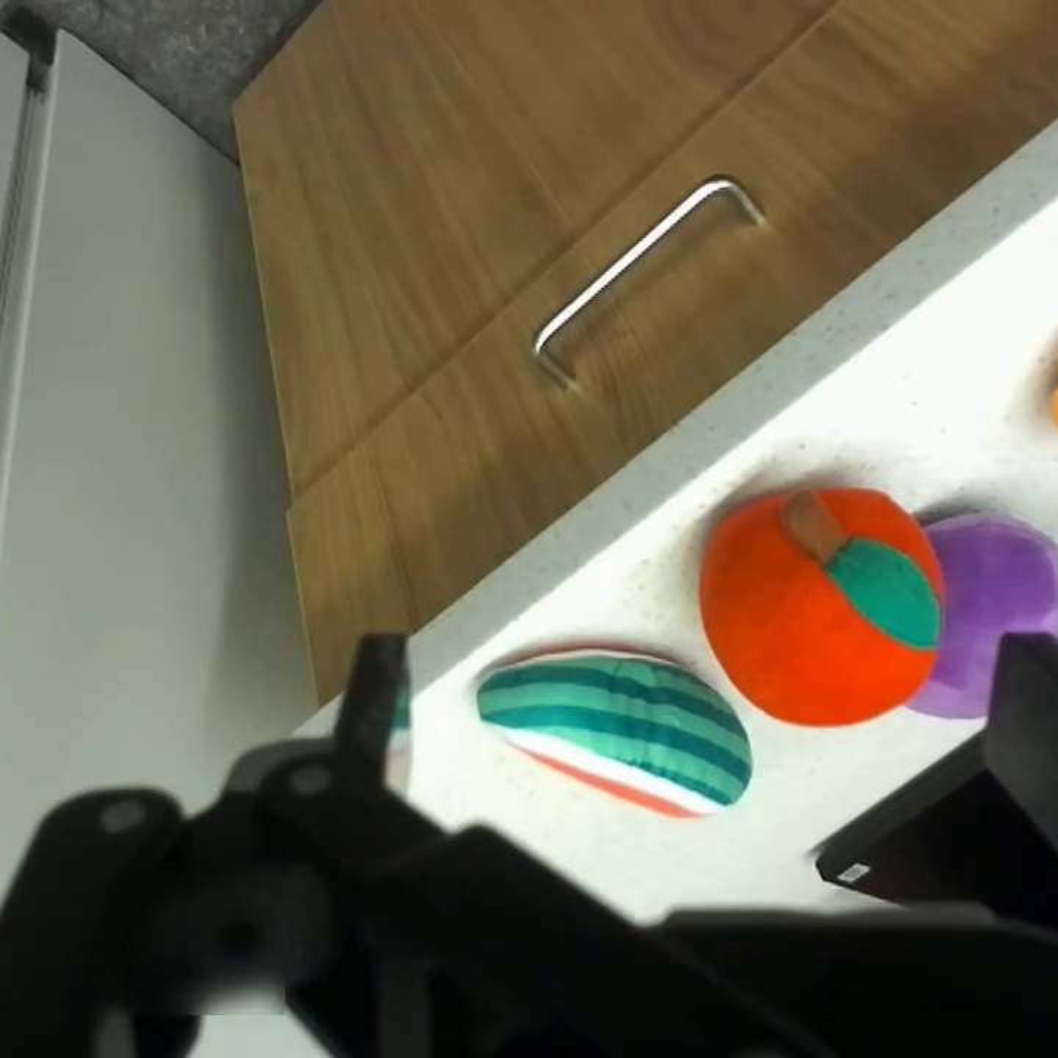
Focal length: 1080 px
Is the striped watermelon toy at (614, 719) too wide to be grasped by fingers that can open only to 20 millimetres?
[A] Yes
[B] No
A

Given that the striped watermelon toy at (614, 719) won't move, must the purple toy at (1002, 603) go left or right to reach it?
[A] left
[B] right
A

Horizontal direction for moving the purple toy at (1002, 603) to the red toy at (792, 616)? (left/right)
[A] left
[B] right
A

